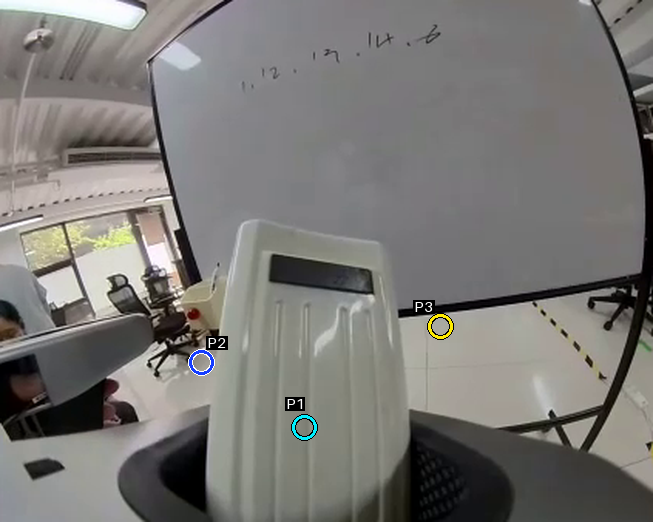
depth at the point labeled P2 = 233 cm
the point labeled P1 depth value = 5 cm
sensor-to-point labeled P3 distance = 198 cm
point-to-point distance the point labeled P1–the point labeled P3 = 227 cm
